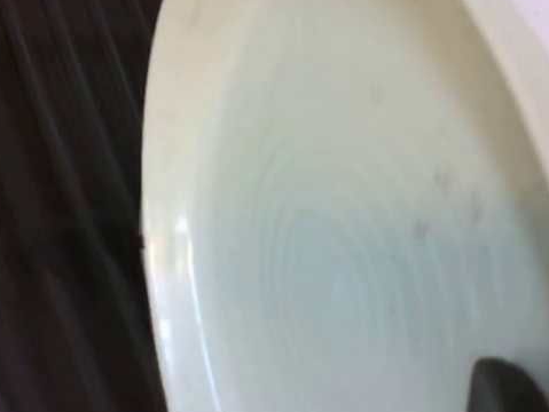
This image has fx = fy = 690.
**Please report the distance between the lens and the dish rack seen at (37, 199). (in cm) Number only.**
40.7

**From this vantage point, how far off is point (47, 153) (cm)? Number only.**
41.9

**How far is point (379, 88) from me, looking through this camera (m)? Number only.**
0.152

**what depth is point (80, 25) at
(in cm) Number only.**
45.9

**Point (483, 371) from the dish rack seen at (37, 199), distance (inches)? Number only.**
13.6

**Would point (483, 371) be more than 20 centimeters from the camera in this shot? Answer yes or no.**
no

